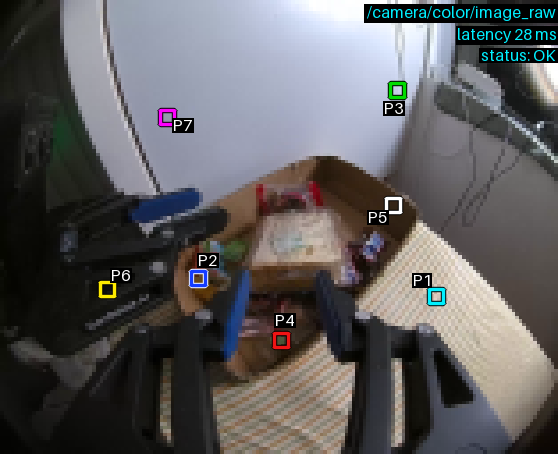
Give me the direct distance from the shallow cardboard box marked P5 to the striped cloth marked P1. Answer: 128 millimetres
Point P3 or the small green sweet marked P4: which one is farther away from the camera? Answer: Point P3
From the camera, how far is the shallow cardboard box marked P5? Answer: 242 millimetres
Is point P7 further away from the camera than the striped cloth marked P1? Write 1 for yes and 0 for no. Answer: 0
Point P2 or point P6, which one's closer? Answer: Point P6
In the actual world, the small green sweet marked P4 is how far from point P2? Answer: 109 millimetres
